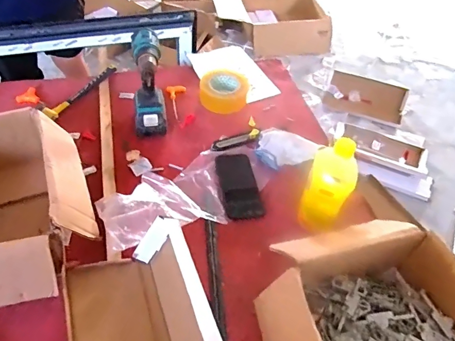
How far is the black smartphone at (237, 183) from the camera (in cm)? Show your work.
Edges: (229, 154), (247, 219)
Actual span parallel to the image plane ~ 14.5 cm
Span in the image = sqrt((247 - 229)**2 + (219 - 154)**2) = 67 px
Focal length ~ 390 px
Depth = focal length * actual span / span in the image = 390 * 14.5 / 67 = 84.4 cm
